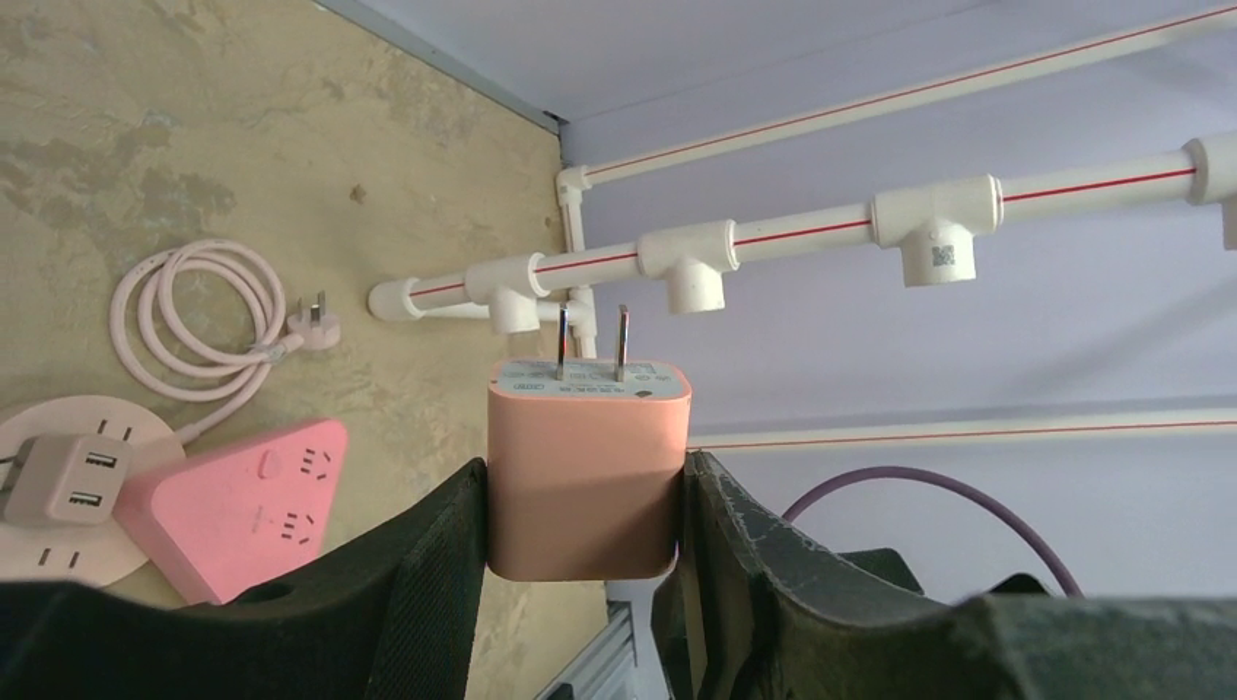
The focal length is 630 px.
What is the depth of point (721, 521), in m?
0.101
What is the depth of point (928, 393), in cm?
75.1
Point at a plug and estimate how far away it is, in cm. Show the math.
Pixel: (75, 465)
Edges: (68, 435), (68, 524)
Span in the image = 524 - 435 = 89 px
Physical span ≈ 4.2 cm
Depth = focal length * physical span / span in the image = 630 * 4.2 / 89 = 29.7 cm
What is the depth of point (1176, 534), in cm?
65.9
